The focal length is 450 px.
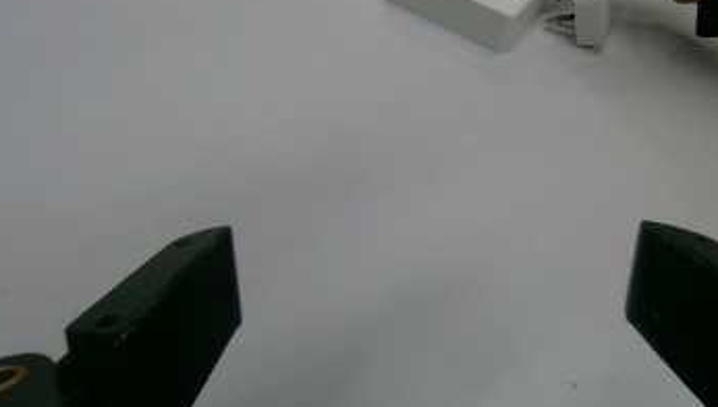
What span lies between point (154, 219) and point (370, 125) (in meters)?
0.105

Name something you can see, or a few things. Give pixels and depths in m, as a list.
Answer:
- loose plug (588, 9): 0.288 m

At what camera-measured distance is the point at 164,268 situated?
0.079 metres

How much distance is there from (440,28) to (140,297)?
0.873ft

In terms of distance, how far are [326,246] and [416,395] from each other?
0.208ft

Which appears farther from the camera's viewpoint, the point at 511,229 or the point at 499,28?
the point at 499,28

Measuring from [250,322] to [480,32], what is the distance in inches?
8.75

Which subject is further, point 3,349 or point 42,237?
point 42,237

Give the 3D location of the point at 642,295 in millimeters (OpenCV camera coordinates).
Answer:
(57, 19, 87)

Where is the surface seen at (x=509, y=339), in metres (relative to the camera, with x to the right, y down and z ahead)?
(0.054, 0.049, 0.158)

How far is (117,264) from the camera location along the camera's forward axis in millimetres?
159

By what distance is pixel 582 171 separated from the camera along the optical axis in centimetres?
21.9

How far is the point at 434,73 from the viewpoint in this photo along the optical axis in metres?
0.256

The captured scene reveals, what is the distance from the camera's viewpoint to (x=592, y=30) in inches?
11.43

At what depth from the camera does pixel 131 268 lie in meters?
0.159

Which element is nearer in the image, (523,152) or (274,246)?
(274,246)

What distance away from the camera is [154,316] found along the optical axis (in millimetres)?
70

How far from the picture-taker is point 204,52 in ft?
0.788
